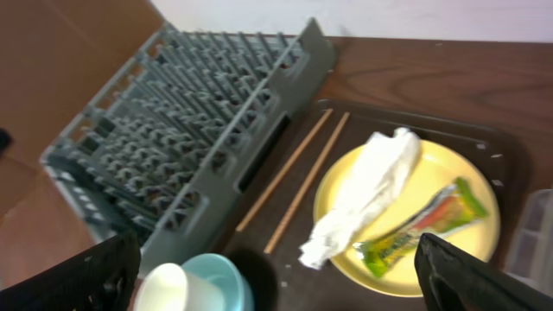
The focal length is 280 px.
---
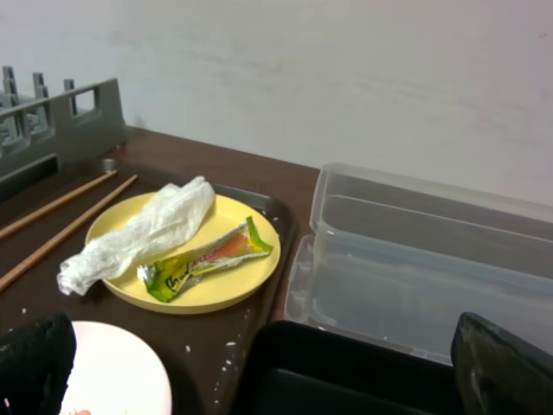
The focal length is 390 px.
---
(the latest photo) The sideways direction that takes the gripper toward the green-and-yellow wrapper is left.
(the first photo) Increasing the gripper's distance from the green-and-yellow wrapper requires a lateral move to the left.
